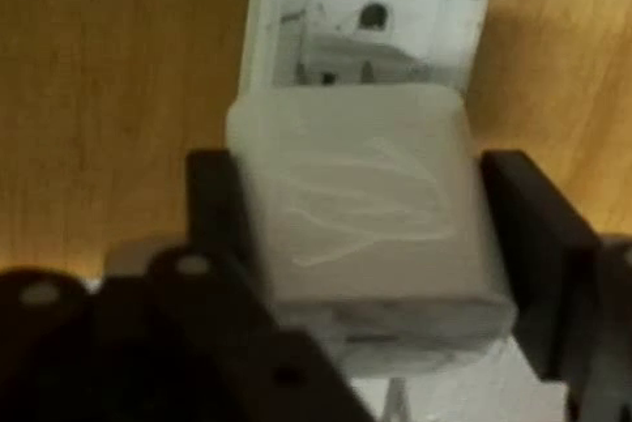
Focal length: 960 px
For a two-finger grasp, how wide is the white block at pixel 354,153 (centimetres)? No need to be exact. Approximately 4 cm.
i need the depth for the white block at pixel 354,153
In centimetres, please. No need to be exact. 16 cm or so.
